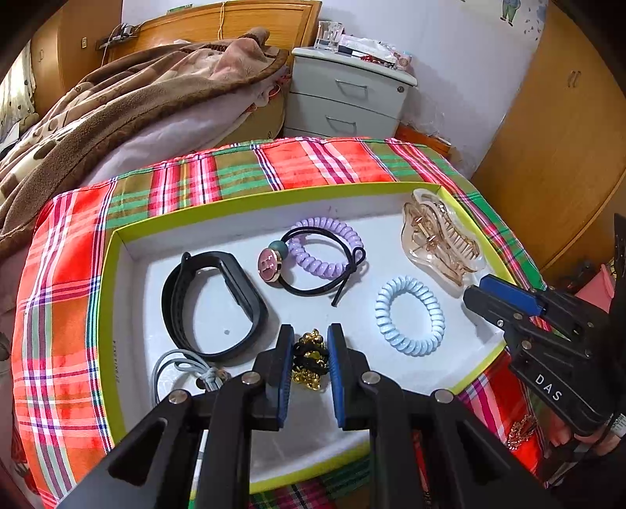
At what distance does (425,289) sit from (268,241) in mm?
117

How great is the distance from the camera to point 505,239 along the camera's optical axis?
0.231 meters

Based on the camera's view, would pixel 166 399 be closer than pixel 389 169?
Yes

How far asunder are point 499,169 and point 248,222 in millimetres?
1299

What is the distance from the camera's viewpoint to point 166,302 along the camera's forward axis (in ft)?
0.374

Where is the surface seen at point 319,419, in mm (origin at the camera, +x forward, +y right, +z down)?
(109, 5, 79)

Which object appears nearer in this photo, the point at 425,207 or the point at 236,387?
the point at 236,387

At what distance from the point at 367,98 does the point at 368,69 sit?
10.4cm

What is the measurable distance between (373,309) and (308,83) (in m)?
0.779

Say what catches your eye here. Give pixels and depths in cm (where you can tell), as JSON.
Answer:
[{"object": "white tray", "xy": [117, 313], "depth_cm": 10.4}, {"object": "blue coil", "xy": [410, 315], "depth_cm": 15.2}, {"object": "black-and-gold bracelet", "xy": [308, 362]}, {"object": "black band", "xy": [214, 305]}]

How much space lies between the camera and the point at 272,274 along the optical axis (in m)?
0.141

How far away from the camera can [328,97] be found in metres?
0.641

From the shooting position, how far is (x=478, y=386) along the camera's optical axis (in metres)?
0.129

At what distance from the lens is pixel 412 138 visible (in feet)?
2.880

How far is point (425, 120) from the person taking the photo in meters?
0.884

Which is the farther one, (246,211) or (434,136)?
(434,136)

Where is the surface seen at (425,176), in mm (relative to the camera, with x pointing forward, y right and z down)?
(262, 145, -117)

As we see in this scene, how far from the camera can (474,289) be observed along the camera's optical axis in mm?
143
